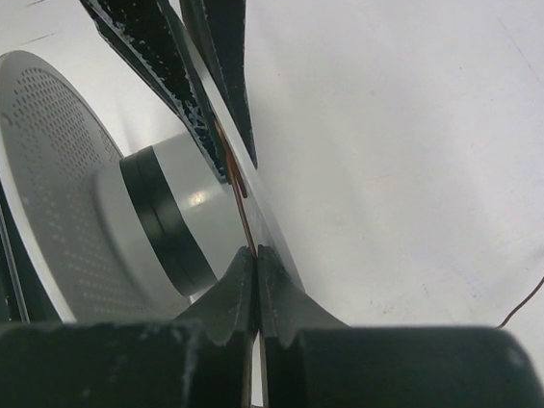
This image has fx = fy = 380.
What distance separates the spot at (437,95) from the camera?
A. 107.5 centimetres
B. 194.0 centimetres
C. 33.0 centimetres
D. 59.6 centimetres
C. 33.0 centimetres
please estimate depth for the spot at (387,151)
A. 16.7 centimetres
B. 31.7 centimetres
B. 31.7 centimetres
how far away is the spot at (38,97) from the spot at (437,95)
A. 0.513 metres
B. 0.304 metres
B. 0.304 metres
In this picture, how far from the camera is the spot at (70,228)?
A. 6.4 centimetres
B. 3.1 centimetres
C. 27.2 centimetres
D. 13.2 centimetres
D. 13.2 centimetres
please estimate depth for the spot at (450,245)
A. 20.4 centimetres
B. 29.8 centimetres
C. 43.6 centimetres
B. 29.8 centimetres
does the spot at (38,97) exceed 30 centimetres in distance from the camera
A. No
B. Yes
A. No
